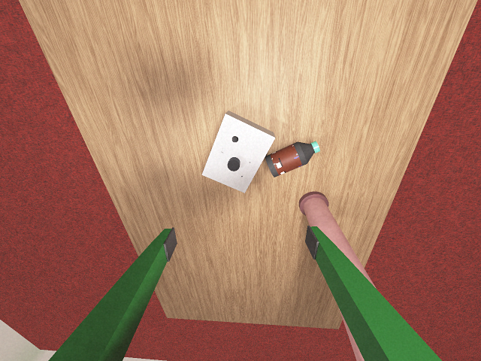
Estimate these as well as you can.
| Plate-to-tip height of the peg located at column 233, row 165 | 0.8 inches |
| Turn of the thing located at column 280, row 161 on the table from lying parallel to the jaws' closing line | 27° |
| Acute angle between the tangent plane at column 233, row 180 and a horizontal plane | 0° |
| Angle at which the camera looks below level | 61° |
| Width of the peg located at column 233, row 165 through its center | 1.3 inches |
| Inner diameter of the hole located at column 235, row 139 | 0.7 inches |
